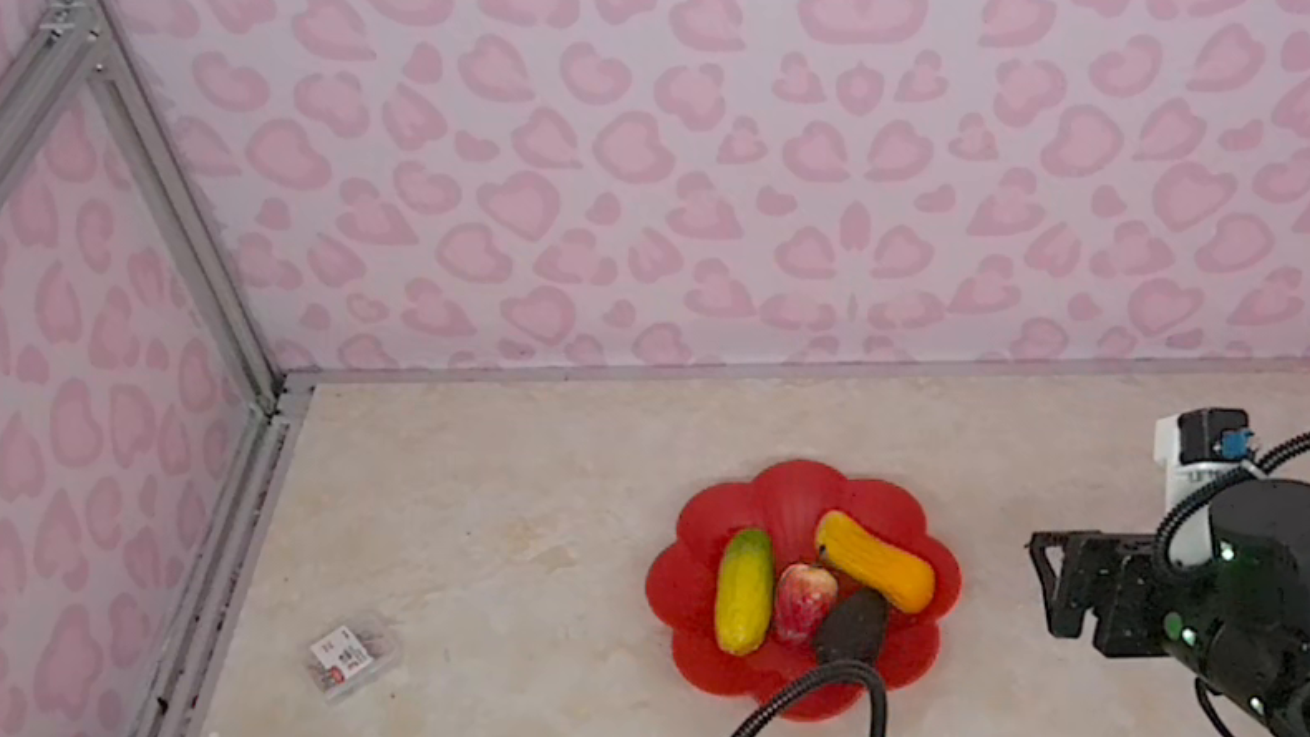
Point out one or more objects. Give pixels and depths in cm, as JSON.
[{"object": "fake red apple", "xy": [801, 593], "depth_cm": 101.6}, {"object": "yellow fake fruit", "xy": [907, 581], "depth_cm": 102.1}, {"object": "dark brown fake fruit", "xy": [851, 629], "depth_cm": 99.2}, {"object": "green yellow fake mango", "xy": [742, 581], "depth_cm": 101.8}, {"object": "small clear clip box", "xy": [339, 661], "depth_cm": 99.5}]
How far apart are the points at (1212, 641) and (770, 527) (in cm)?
49.8
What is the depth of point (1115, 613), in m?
0.702
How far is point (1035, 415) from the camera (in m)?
1.202
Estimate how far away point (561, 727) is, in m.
0.993
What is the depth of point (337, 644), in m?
1.009
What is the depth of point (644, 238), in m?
1.154
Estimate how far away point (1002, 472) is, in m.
1.160
